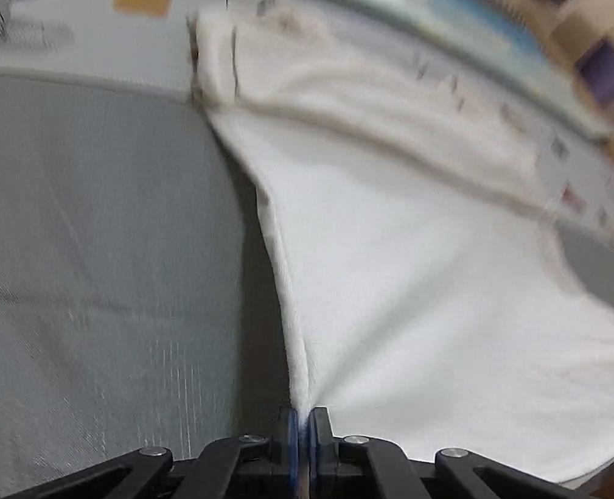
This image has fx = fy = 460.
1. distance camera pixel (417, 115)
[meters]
I'd say 0.493 meters.
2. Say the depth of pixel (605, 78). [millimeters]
About 1304 millimeters.
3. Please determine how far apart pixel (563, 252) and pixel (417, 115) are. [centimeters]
Around 28.3 centimeters, point to point.
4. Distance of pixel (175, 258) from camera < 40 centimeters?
yes
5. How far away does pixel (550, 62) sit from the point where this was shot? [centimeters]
It's 122.4 centimeters away.
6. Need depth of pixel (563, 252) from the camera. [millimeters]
559 millimeters or so.
